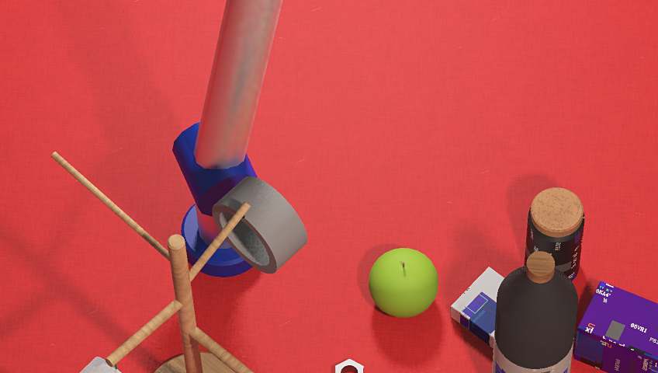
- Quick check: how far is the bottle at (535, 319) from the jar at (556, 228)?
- around 0.22 m
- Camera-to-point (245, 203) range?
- around 2.82 m
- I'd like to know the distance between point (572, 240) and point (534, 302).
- around 0.24 m
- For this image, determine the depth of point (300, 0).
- around 3.36 m
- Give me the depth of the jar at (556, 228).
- around 3.02 m
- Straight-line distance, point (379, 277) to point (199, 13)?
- around 0.48 m
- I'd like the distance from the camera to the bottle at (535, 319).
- around 2.82 m
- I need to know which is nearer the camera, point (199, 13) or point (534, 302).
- point (534, 302)
